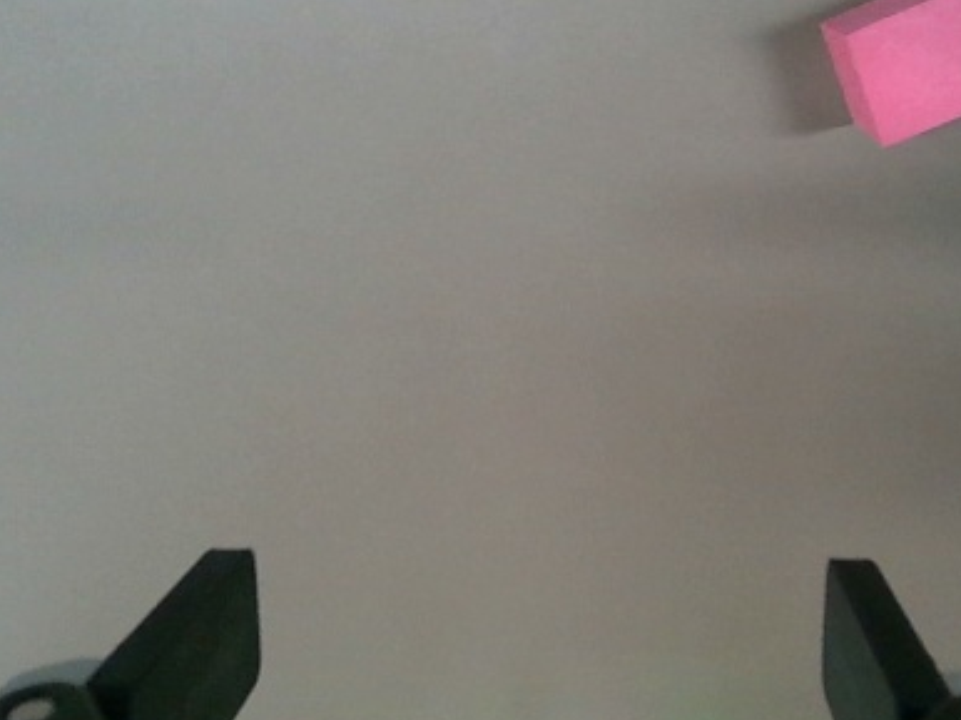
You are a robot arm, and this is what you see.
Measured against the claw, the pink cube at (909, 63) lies right.
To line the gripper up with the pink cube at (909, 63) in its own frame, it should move 15.6 centimeters right and 12.3 centimeters up.
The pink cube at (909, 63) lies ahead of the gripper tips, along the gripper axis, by 30.7 centimeters.
